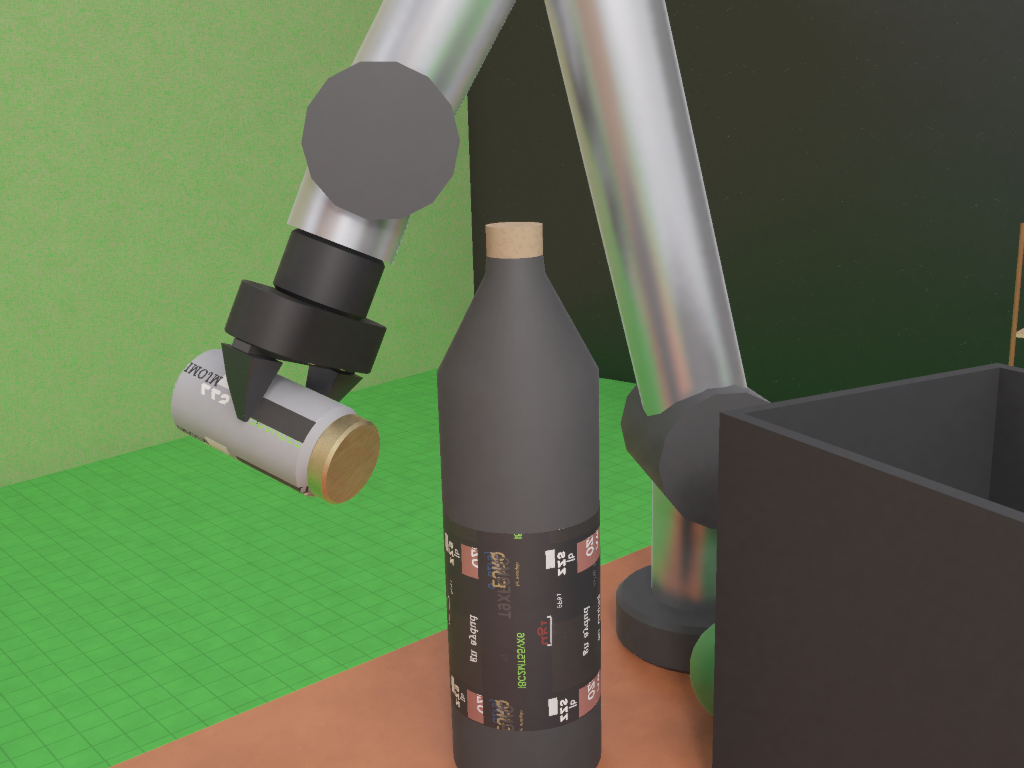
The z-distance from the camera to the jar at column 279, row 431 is 65.9 cm.
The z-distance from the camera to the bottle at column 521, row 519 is 56.3 cm.
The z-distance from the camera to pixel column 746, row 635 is 54.8 cm.
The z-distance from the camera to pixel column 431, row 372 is 427.1 cm.
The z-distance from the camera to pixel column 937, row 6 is 307.0 cm.
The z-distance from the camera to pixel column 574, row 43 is 65.0 cm.
